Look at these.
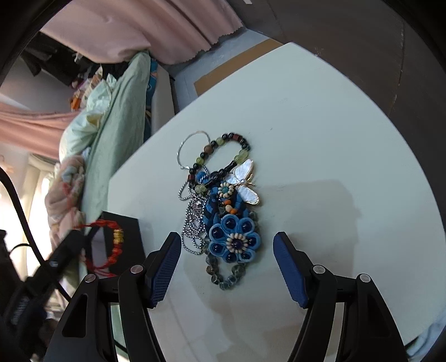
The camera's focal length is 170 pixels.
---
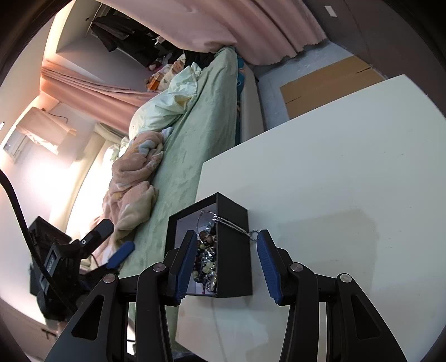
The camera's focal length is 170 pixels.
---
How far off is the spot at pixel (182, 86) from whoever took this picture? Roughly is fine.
876 millimeters
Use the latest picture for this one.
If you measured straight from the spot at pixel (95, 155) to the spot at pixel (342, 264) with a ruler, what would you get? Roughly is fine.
2506 millimeters
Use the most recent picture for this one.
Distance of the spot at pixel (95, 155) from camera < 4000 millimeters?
yes
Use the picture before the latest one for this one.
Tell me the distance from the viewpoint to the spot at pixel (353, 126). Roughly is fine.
106 millimeters
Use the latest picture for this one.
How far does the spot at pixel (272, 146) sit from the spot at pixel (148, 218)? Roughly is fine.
385 millimeters
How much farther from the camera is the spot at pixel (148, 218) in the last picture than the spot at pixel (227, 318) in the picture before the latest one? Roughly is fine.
330 millimeters
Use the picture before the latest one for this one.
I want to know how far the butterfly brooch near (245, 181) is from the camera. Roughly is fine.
146 millimeters
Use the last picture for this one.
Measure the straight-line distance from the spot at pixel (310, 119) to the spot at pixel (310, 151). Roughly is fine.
57 millimeters
